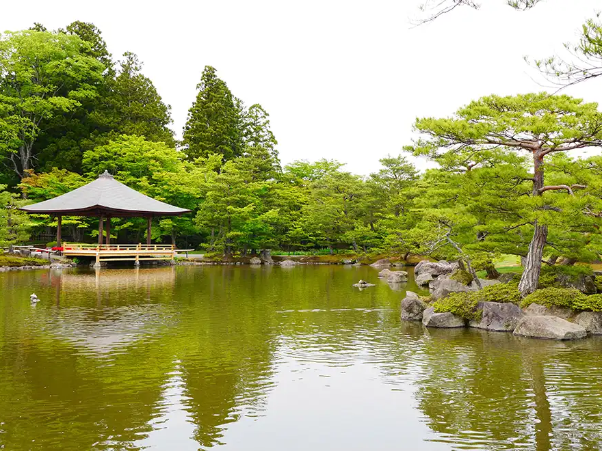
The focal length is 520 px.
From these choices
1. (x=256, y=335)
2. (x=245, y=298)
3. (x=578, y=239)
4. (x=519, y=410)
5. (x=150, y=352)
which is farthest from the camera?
(x=245, y=298)

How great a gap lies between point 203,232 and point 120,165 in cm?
856

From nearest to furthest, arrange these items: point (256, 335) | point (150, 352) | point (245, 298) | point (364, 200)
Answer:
point (150, 352), point (256, 335), point (245, 298), point (364, 200)

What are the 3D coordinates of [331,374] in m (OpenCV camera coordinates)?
(0.46, 2.24, 7.88)

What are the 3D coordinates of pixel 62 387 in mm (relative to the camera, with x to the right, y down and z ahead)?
(-3200, 2172, 7021)

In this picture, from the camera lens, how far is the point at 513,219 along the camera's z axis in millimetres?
13214

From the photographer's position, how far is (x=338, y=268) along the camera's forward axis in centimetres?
3058

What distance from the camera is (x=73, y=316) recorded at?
12.5 metres

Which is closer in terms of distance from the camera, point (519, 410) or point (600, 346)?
point (519, 410)

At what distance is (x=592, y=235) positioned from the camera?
12.6 meters

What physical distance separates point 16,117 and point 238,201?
727 inches

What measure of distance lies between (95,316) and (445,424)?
9338 mm

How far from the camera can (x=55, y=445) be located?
511 centimetres

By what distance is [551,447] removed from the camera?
513 centimetres

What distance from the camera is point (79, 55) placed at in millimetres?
42708

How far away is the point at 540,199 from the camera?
11.5 meters

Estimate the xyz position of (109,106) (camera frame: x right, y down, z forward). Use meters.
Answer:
(-16.90, -10.52, 46.08)

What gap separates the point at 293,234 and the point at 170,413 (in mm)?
31168

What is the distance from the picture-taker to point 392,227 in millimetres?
34941

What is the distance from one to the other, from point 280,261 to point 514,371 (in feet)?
91.1

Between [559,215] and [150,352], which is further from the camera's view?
[559,215]

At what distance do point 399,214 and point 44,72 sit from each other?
29.8 m

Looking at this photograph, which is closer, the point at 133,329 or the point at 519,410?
the point at 519,410
